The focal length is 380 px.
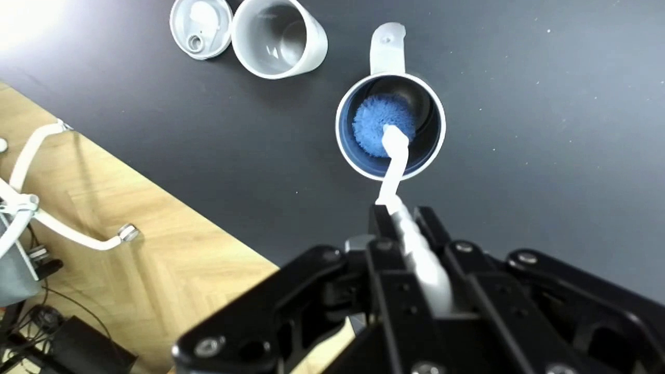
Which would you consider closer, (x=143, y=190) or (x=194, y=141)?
(x=194, y=141)

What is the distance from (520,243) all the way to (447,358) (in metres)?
0.527

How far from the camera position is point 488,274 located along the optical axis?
0.105 m

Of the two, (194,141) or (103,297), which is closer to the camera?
(194,141)

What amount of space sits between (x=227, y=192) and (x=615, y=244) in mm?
559

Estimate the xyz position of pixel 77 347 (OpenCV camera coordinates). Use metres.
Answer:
(-1.135, 0.701, 1.687)

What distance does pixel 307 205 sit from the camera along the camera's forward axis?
0.580m

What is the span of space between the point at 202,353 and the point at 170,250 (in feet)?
5.355

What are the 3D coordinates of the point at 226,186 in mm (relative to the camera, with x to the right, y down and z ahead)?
(-169, -4, 596)

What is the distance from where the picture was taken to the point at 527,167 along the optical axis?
50.6cm

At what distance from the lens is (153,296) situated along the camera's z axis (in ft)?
5.425

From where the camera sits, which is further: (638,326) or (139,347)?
(139,347)

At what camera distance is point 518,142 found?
498 millimetres

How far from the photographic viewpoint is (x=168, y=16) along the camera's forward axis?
534mm

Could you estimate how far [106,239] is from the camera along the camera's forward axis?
1.609m

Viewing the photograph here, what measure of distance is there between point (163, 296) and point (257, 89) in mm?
1405

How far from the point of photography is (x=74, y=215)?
160.3 cm

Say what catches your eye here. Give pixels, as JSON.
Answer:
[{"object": "white twisted-handled brush", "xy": [394, 169]}]
